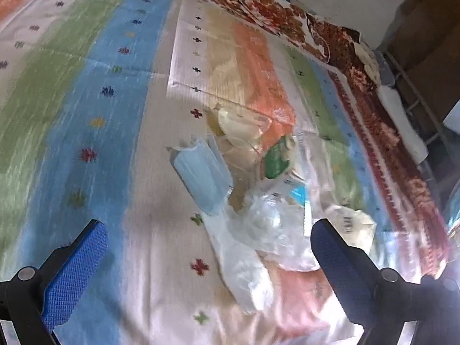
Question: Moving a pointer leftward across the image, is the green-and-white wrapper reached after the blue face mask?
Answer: no

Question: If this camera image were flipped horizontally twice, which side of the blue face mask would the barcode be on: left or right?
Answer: right

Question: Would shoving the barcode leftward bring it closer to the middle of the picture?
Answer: yes

